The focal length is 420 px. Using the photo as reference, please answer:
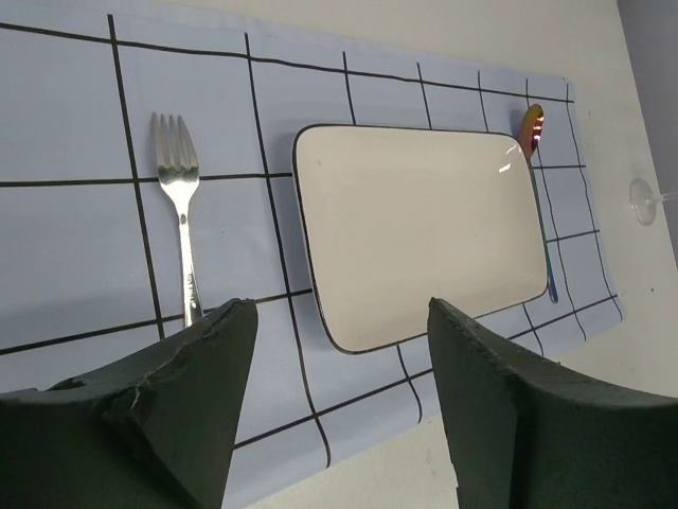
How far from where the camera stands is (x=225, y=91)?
0.898 ft

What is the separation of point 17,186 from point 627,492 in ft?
0.86

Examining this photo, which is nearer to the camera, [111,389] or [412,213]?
[111,389]

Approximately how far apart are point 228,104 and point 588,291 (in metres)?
0.44

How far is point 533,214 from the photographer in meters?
0.39

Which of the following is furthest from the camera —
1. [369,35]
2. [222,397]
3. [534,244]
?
[534,244]

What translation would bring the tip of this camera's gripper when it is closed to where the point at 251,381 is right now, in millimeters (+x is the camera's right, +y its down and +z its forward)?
(-55, 58, 109)

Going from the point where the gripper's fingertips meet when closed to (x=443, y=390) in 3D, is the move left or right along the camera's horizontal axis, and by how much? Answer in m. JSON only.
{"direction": "right", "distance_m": 0.031}

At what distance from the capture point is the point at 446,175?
1.196ft

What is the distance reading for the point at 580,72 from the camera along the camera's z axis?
54.0cm

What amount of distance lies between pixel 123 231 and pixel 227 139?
88 mm

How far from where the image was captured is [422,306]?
32.8cm

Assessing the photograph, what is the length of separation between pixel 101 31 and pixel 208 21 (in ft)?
0.22

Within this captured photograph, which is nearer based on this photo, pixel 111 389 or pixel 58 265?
pixel 111 389

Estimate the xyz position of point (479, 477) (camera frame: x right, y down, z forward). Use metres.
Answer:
(0.032, 0.050, 0.093)

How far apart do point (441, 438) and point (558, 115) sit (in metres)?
0.40

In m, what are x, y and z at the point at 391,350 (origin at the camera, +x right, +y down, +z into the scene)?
(0.040, 0.070, 0.318)

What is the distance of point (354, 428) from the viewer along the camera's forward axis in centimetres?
28.4

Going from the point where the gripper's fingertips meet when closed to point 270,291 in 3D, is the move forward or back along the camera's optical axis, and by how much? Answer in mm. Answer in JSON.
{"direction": "forward", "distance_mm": 123}

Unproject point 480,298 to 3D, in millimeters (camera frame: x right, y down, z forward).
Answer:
(124, 35, 366)

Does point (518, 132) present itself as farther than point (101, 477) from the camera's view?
Yes

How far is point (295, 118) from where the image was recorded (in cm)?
30.0

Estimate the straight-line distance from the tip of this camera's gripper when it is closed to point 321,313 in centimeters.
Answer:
10.9

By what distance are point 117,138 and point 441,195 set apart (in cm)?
24.8

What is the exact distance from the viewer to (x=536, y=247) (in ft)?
1.28

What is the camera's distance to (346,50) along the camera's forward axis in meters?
0.33

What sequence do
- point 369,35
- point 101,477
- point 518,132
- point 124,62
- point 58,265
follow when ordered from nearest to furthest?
1. point 101,477
2. point 58,265
3. point 124,62
4. point 369,35
5. point 518,132
